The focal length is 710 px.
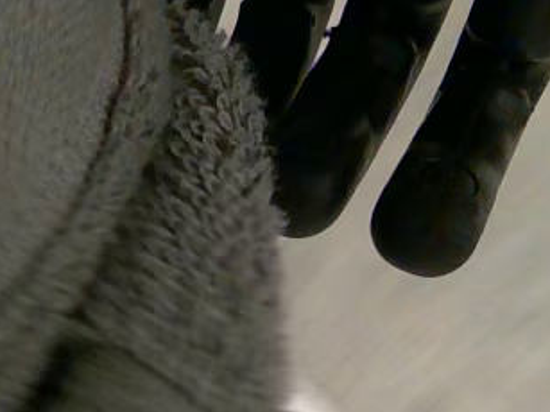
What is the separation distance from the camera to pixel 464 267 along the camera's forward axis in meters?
0.62

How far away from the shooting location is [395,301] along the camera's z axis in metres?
0.63

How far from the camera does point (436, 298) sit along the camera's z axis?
24.46 inches

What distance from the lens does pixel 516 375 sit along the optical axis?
0.59 meters

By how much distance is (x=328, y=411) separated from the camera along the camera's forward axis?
2.103 feet

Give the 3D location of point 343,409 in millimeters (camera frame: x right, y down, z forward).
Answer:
(62, 185, 637)

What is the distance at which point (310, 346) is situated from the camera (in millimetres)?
658

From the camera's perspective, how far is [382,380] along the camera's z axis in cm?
62.7

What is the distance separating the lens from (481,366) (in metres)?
0.60

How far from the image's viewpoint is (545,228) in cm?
59.6
